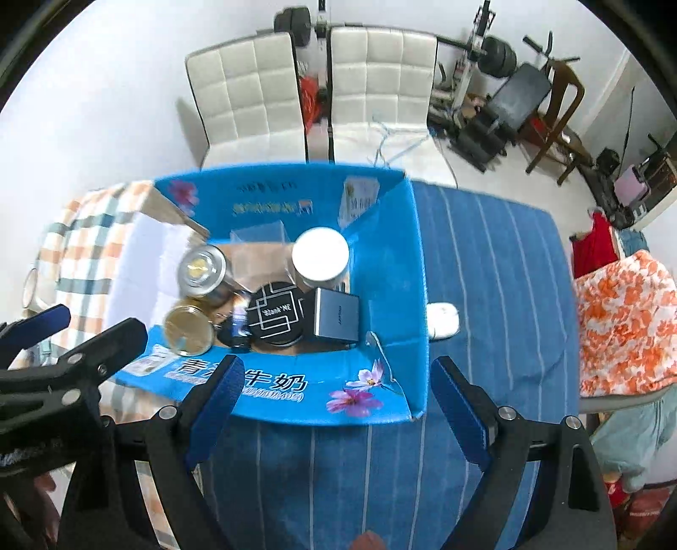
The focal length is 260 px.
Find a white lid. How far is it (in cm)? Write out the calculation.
Pixel: (320, 254)
Endpoints: (292, 254), (348, 254)
Size in the image = 348 - 292 = 56 px
Physical size ≈ 6.7 cm
Depth = focal length · physical size / size in the image = 260 · 6.7 / 56 = 31.1 cm
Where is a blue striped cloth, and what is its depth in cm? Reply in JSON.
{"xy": [292, 488], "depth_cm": 25.2}
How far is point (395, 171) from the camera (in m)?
0.263
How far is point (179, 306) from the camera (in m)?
0.259
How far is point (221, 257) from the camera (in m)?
0.294
